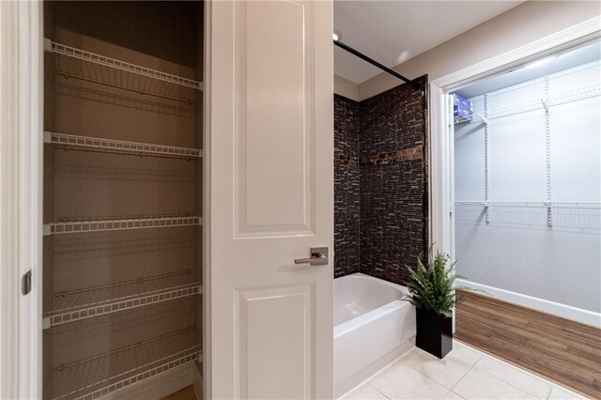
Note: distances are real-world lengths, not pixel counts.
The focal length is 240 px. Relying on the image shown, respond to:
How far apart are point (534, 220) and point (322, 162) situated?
2901 millimetres

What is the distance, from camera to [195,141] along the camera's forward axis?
151 cm

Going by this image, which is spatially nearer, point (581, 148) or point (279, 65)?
point (279, 65)

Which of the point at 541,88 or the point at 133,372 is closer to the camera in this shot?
the point at 133,372

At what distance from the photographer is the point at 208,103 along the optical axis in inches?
38.0

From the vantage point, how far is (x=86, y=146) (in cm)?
122

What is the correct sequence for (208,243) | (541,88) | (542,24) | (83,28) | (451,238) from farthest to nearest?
(541,88)
(451,238)
(542,24)
(83,28)
(208,243)

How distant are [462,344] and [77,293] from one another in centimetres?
265

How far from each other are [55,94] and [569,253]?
4203 mm

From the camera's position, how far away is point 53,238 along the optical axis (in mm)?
1177

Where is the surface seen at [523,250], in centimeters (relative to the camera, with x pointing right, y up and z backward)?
(250, -56, -270)

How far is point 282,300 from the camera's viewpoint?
105 centimetres

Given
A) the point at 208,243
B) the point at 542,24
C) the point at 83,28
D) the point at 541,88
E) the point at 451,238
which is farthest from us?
the point at 541,88

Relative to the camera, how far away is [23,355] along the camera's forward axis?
0.67 metres

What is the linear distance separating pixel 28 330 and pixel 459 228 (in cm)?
387

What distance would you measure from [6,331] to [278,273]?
0.78 meters

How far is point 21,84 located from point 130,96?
30.4 inches

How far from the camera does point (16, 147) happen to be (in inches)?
25.8

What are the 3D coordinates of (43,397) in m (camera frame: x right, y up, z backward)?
(-1.13, -0.87, -1.06)

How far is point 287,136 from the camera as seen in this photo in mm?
1071

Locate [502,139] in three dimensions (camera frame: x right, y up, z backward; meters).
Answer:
(2.40, 0.72, -2.85)

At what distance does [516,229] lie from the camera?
108 inches

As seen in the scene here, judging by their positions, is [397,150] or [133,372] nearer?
[133,372]
